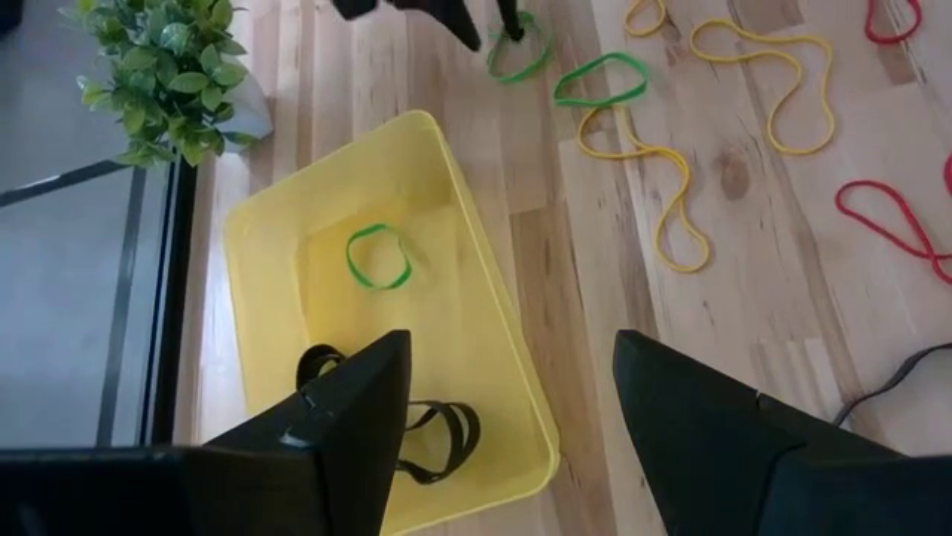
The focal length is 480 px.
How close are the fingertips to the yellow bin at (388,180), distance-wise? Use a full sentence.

The distance separating the yellow bin at (388,180) from the fingertips is 30.8 cm.

